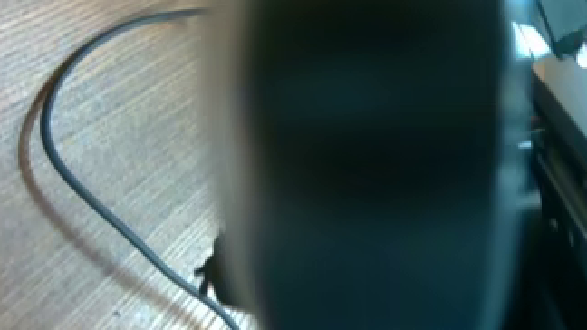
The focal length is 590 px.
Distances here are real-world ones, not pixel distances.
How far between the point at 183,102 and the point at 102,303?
121mm

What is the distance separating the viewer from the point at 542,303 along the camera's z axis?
127mm

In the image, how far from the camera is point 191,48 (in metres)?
0.370

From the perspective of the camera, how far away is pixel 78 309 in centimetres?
28.6

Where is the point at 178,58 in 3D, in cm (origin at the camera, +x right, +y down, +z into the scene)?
(-6.6, -6.3, 35.9)

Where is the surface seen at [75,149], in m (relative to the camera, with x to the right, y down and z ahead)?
(-0.100, -0.008, 0.297)

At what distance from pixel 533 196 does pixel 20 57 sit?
238 millimetres

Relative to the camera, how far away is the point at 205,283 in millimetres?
346

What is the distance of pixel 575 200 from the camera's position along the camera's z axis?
0.122m

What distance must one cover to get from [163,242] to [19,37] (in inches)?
4.77

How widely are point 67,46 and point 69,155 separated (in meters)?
0.053

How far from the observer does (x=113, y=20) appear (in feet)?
1.067

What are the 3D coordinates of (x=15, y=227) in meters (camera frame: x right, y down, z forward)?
(-0.113, 0.025, 0.270)

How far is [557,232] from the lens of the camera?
12.4cm

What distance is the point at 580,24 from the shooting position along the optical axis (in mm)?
102

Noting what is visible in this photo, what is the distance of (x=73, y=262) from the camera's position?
0.945 feet
